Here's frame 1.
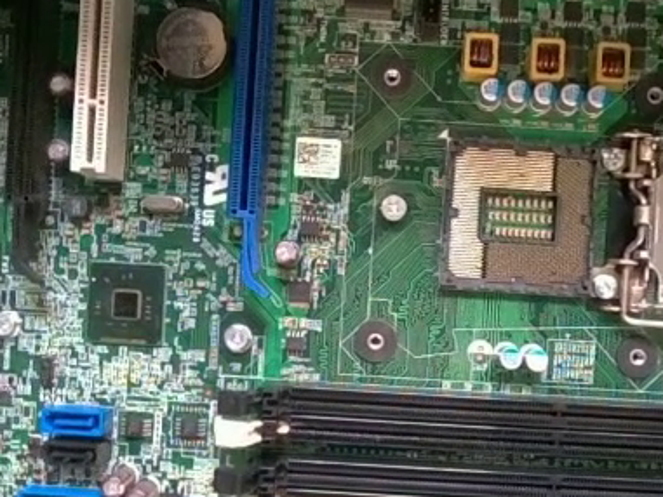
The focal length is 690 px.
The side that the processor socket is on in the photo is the right.
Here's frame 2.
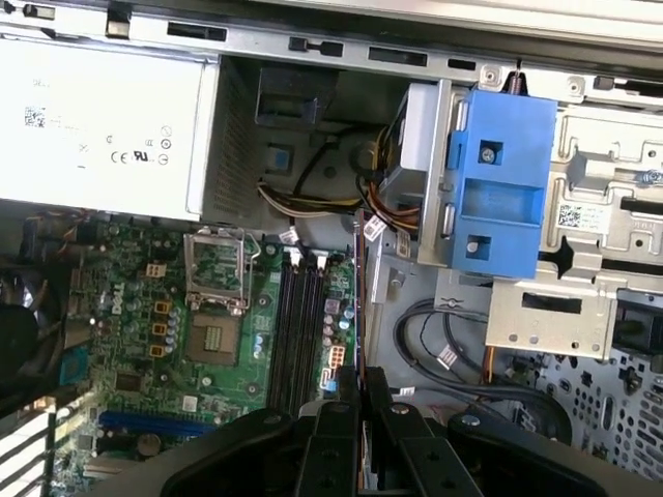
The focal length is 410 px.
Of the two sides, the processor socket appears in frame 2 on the left.
